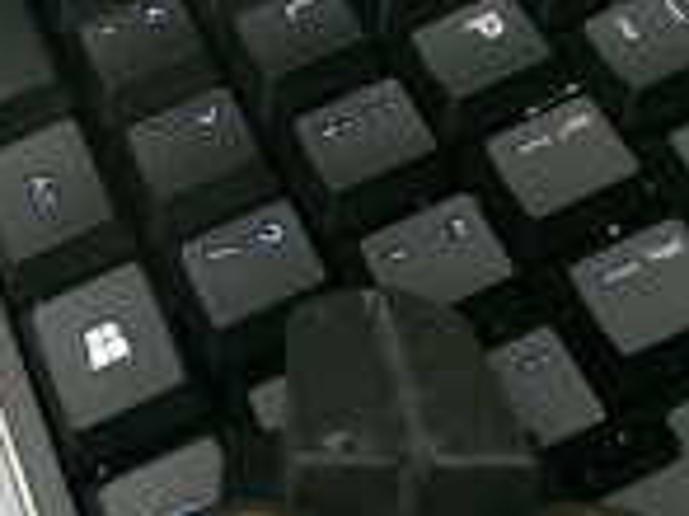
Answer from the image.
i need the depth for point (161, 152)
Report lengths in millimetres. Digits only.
128
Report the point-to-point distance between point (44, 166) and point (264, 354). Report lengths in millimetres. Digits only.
40
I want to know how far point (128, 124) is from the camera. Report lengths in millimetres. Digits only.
133
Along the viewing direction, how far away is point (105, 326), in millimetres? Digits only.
119
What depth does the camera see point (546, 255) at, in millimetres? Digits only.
119
